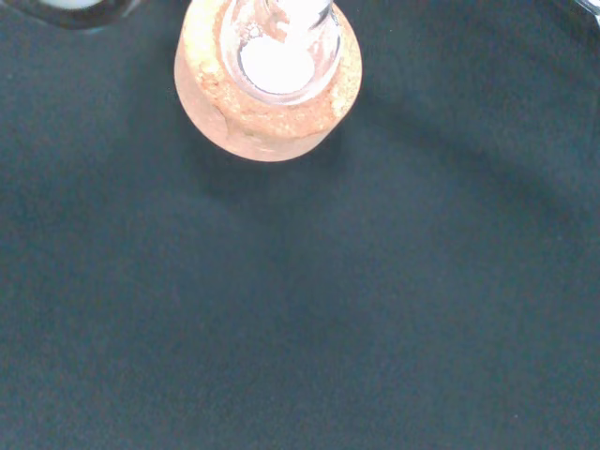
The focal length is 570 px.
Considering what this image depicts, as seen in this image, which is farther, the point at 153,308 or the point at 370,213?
the point at 370,213

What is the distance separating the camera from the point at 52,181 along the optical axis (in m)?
0.23

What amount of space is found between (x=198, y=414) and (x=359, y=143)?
0.473ft

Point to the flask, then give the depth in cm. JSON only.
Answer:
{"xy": [278, 58], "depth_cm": 23.3}

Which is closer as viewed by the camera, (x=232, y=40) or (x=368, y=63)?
(x=232, y=40)

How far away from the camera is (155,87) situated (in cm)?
25.0

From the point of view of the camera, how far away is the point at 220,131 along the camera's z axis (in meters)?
0.24

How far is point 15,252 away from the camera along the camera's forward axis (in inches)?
8.44

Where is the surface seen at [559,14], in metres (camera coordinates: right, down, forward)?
(0.157, -0.129, 0.353)

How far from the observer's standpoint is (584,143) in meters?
0.33

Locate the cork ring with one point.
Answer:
(267, 98)

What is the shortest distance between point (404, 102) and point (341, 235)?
0.08m

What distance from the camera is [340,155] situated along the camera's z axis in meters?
0.27

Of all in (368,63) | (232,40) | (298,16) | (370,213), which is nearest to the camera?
(298,16)

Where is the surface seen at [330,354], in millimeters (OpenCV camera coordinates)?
(12, 56, 248)

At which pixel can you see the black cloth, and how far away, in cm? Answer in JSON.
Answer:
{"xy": [328, 310], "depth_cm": 25.2}

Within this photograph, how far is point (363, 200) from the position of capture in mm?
273

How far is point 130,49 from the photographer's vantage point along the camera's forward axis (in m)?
0.25

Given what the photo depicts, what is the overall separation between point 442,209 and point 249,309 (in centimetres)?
11.3
